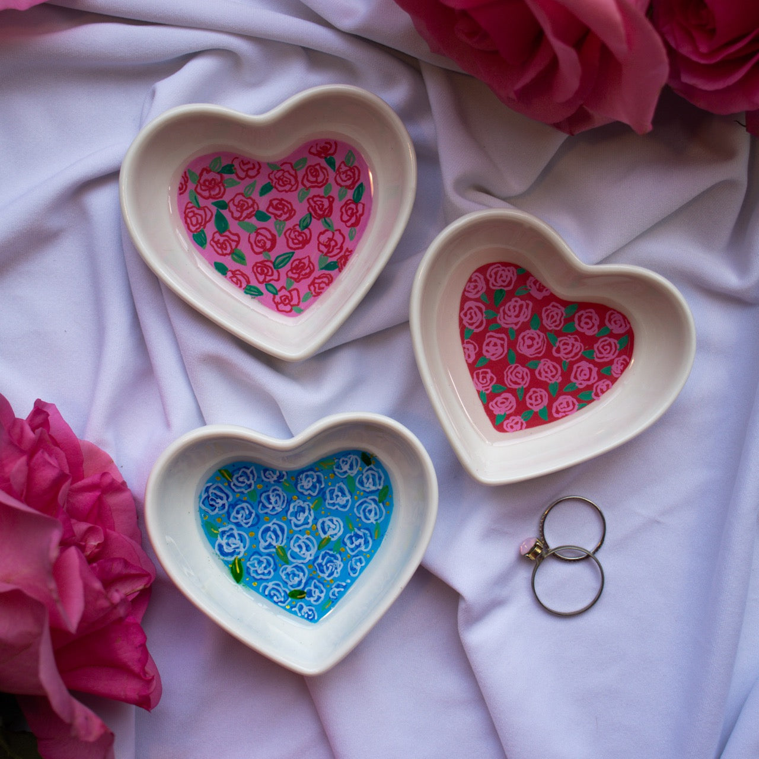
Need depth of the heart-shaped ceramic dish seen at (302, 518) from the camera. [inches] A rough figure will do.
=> Roughly 12 inches.
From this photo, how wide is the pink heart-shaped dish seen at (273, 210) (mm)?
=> Roughly 82 millimeters.
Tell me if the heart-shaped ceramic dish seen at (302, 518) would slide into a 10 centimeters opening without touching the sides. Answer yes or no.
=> yes
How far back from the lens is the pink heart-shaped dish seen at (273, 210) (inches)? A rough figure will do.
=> 12 inches, roughly.
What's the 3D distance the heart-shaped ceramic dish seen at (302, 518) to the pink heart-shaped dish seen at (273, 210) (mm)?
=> It's about 89 millimeters.
